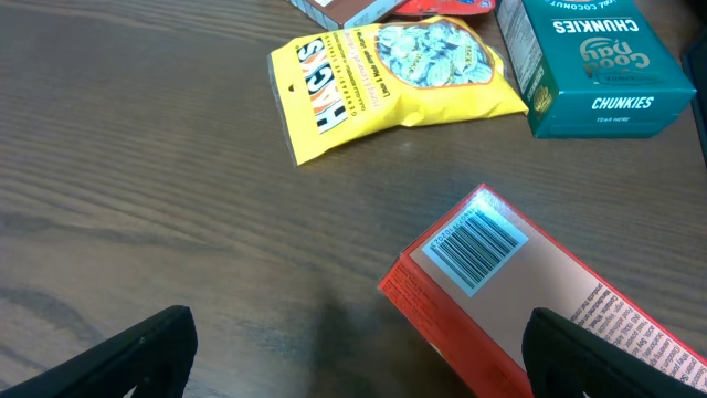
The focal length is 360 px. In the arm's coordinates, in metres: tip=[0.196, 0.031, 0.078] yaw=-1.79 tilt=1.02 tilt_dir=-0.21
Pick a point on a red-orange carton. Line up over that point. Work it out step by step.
Red-orange carton: pixel (484, 270)
Going straight down, the gripper lands at: (356, 370)
Offset right in the image ≈ 0.055 m
Offset up in the image ≈ 0.035 m
Image right, in the arm's axes = (cos(yaw), sin(yaw)) = (cos(-1.79), sin(-1.79)) = (-0.217, -0.976)
Image up, in the arm's axes = (-sin(yaw), cos(yaw)) = (0.976, -0.217)
Move = offset right × image right + offset up × image up = 0.055 × (-0.217, -0.976) + 0.035 × (0.976, -0.217) = (0.022, -0.061) m
Target = tip + move = (0.196, 0.031) + (0.022, -0.061) = (0.218, -0.030) m
Distance to move = √(0.022² + (-0.061)²) = 0.065 m
Lined up to begin with (within 0.02 m)? 0.065 ≥ 0.02, so no
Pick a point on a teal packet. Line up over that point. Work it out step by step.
Teal packet: pixel (608, 88)
Going straight down, the gripper lands at: (356, 370)
Offset right in the image ≈ 0.148 m
Offset up in the image ≈ 0.147 m
Image right, in the arm's axes = (cos(yaw), sin(yaw)) = (cos(-1.79), sin(-1.79)) = (-0.217, -0.976)
Image up, in the arm's axes = (-sin(yaw), cos(yaw)) = (0.976, -0.217)
Move = offset right × image right + offset up × image up = 0.148 × (-0.217, -0.976) + 0.147 × (0.976, -0.217) = (0.111, -0.176) m
Target = tip + move = (0.196, 0.031) + (0.111, -0.176) = (0.307, -0.145) m
Distance to move = √(0.111² + (-0.176)²) = 0.208 m
Lined up to begin with (within 0.02 m)? 0.208 ≥ 0.02, so no
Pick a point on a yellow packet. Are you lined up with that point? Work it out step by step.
Yellow packet: pixel (371, 77)
Going straight down, the gripper lands at: (356, 370)
Offset right in the image ≈ 0.009 m
Offset up in the image ≈ 0.173 m
Image right, in the arm's axes = (cos(yaw), sin(yaw)) = (cos(-1.79), sin(-1.79)) = (-0.217, -0.976)
Image up, in the arm's axes = (-sin(yaw), cos(yaw)) = (0.976, -0.217)
Move = offset right × image right + offset up × image up = 0.009 × (-0.217, -0.976) + 0.173 × (0.976, -0.217) = (0.167, -0.046) m
Target = tip + move = (0.196, 0.031) + (0.167, -0.046) = (0.363, -0.015) m
Distance to move = √(0.167² + (-0.046)²) = 0.173 m
Lined up (within 0.02 m)? 0.173 ≥ 0.02, so no
